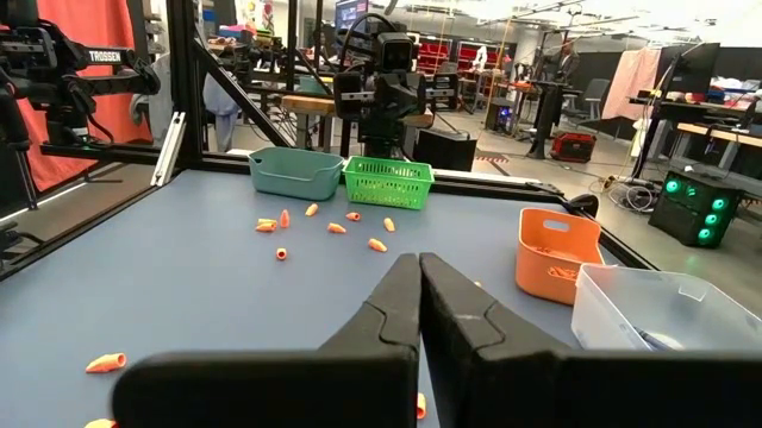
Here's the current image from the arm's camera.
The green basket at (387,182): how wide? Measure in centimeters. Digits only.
13.8
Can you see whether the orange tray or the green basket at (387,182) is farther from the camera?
green basket
